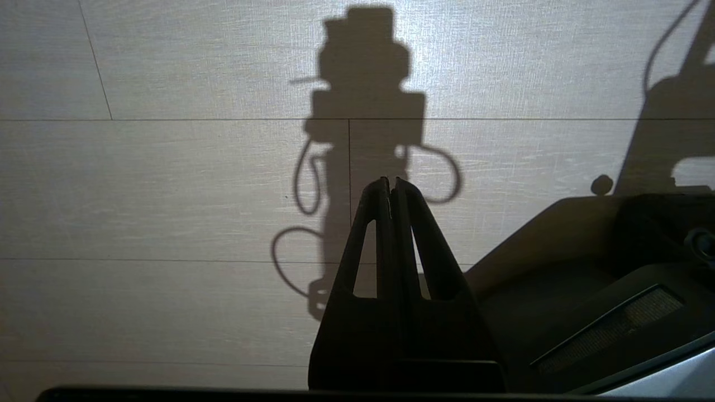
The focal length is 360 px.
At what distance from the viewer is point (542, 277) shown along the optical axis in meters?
0.478

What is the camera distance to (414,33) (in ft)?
1.271

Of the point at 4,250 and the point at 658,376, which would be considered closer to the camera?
the point at 658,376

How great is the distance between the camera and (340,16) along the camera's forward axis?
0.383 m

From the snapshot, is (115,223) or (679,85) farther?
(115,223)

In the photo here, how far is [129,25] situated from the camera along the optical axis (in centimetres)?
39.4

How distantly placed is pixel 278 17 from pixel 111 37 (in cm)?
19.1

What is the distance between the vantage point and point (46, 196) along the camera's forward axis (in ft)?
1.603

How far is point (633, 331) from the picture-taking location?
268 millimetres

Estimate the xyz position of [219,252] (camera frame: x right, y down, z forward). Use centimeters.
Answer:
(-19.8, 6.8, 51.0)

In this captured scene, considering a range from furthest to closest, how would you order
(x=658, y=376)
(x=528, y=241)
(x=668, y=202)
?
(x=528, y=241)
(x=668, y=202)
(x=658, y=376)

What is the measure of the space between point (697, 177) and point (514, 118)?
245mm

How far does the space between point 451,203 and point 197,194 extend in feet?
1.088

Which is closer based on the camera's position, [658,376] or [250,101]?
[658,376]

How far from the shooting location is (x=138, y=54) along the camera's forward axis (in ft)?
1.333

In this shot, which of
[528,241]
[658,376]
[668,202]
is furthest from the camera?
[528,241]

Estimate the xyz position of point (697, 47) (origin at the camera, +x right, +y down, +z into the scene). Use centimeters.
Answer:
(36.0, -16.7, 38.3)

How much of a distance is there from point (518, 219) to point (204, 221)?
41.9 cm

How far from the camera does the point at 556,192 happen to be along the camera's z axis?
0.454 metres

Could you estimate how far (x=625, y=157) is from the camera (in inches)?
17.07

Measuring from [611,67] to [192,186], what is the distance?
51.5cm

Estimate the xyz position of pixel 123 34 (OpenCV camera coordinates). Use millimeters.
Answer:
(-262, -189, 398)

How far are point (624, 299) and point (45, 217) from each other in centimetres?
69.2
